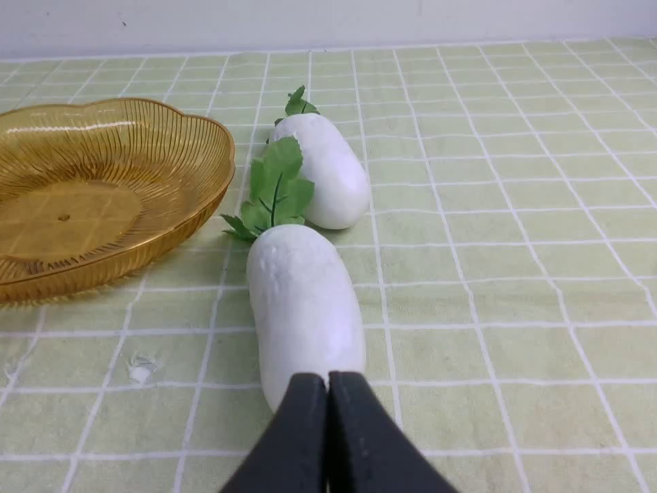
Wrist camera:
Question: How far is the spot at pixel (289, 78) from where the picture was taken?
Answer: About 0.653 m.

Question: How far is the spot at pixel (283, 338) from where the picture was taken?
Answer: About 0.273 m.

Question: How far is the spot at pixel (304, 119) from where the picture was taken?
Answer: About 0.448 m.

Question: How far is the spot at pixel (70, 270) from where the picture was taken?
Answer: About 0.331 m.

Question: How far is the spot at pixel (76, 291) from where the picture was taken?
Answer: About 0.348 m.

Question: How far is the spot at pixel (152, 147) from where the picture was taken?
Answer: About 0.498 m.

